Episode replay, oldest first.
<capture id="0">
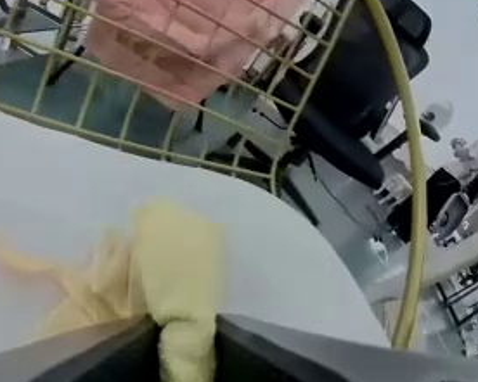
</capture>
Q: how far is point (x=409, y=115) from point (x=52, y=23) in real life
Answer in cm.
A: 146
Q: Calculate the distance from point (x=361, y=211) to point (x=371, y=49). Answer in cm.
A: 152
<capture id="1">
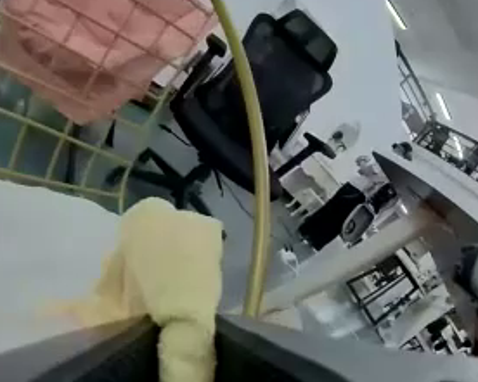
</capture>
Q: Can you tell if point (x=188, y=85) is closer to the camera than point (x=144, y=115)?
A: yep
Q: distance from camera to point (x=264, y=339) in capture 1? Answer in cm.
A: 8
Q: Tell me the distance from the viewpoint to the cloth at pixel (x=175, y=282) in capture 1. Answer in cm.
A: 9
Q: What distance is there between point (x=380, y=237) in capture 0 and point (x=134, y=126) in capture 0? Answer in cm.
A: 215
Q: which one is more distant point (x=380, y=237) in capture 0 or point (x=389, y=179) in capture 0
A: point (x=389, y=179) in capture 0
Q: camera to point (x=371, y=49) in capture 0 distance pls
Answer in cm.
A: 112
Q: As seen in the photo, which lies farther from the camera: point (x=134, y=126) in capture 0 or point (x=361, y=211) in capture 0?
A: point (x=361, y=211) in capture 0
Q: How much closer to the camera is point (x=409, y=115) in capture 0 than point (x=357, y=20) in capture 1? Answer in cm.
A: 284
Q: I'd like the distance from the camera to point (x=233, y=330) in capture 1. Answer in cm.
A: 9
